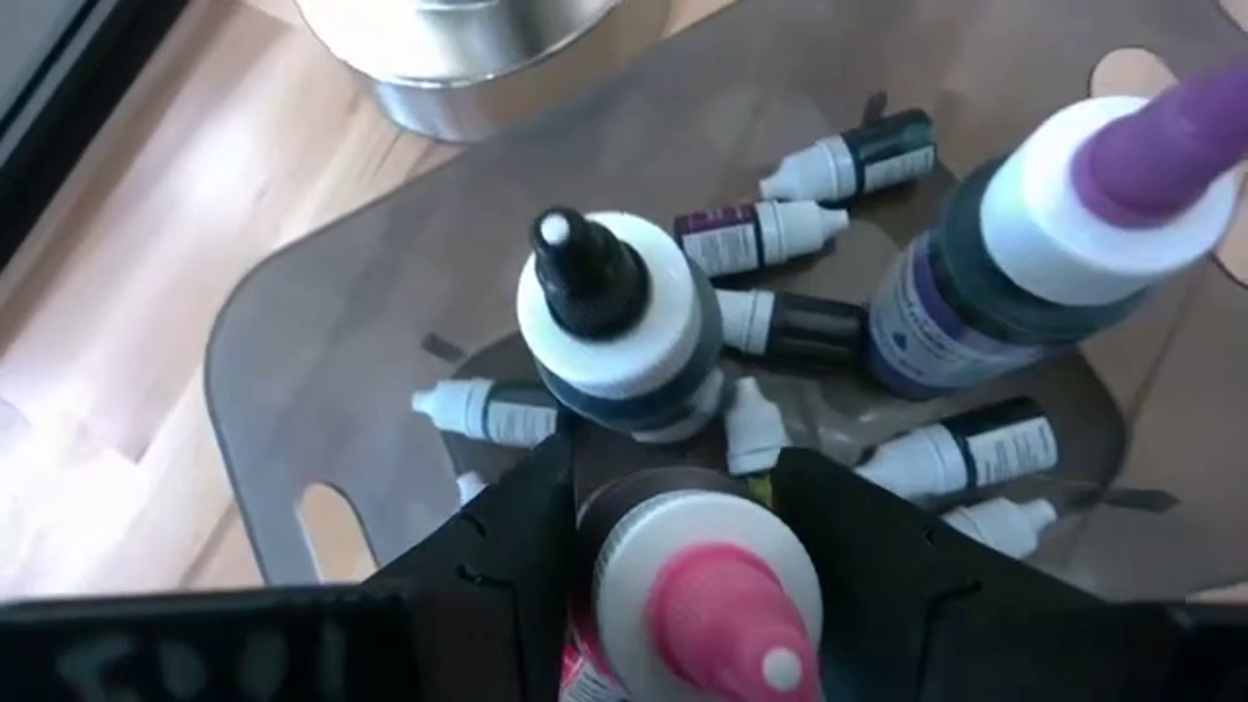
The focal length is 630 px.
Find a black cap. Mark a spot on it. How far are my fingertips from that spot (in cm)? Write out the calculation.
Where the fingertips would meet: pixel (688, 468), depth: about 11.0 cm
Black cap: pixel (591, 270), depth: about 8.2 cm
Forward = object depth - fingertip depth = 8.2 - 11.0 = -2.8 cm
Right of the fingertips: about -1.5 cm
Down from the fingertips: about -3.0 cm
Straight-line distance = sqrt(forward^2 + right^2 + down^2) = sqrt((-2.8)^2 + (-1.5)^2 + (-3.0)^2) = 4.4 cm
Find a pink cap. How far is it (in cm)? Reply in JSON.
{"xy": [730, 634], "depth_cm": 6.0}
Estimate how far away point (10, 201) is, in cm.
23.3
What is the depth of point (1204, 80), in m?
0.070
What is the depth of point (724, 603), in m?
0.063
